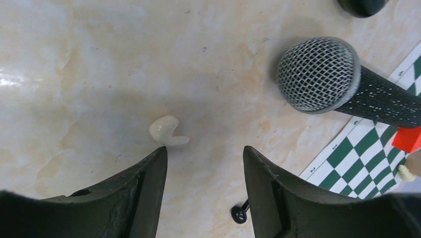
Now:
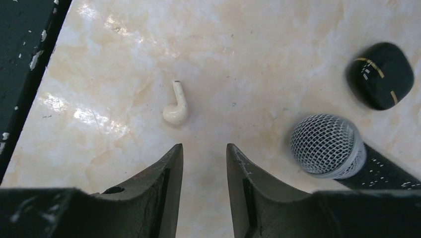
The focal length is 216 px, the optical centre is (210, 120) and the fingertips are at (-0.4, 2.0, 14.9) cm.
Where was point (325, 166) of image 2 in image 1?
[324, 103]
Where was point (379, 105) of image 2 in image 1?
[366, 12]
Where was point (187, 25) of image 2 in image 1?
out of view
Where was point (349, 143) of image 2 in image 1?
[350, 71]
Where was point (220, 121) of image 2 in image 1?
[192, 75]
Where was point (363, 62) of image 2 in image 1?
out of view
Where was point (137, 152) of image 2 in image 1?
[97, 145]
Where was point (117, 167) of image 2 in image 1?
[78, 170]
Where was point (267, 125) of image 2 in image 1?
[247, 65]
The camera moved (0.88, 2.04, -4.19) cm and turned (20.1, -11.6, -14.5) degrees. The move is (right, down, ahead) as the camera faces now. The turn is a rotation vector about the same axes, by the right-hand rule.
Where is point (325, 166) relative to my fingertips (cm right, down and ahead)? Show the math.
In image 1: (324, 103)
Lens distortion: small
Corrected for the turn = (324, 103) rotated by (-20.1, 11.6, 14.5) degrees = (388, 226)
Disparity in x = 388 - 325 = 63 px
Pixels from centre = 388 - 210 = 178 px
Depth = (focal length * move right - pixels from centre * move ahead) / disparity = (216 * 0.88 - 178 * (-4.19)) / 63 = (190.08 - (-745.82)) / 63 = 935.9 / 63 = 14.9 cm
Right of the camera = (x - centre x) * depth / focal length = (325 - 210) * 14.9 / 216 = 7.9 cm
Down from the camera = (y - centre y) * depth / focal length = (166 - 120) * 14.9 / 216 = 3.2 cm
From the fingertips = (right, down, depth) - fingertips = (7.9, 3.2, 14.9) - (-0.4, 2.0, 14.9) = (8.3, 1.2, 0.0) cm
Would the fingertips close on that exact spot? no
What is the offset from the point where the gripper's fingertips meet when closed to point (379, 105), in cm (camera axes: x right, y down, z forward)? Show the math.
In image 1: (366, 12)
Lens distortion: small
Corrected for the turn = (366, 12) rotated by (-20.1, 11.6, 14.5) degrees = (443, 134)
Disparity in x = 443 - 379 = 64 px
Pixels from centre = 443 - 210 = 233 px
Depth = (focal length * move right - pixels from centre * move ahead) / disparity = (216 * 0.88 - 233 * (-4.19)) / 64 = (190.08 - (-976.27)) / 64 = 1166.35 / 64 = 18.2 cm
Right of the camera: about 14.4 cm
Down from the camera: about -1.3 cm
From the fingertips = (right, down, depth) - fingertips = (14.4, -1.3, 18.2) - (-0.4, 2.0, 14.9) = (14.8, -3.3, 3.3) cm
Would the fingertips close on that exact spot? no
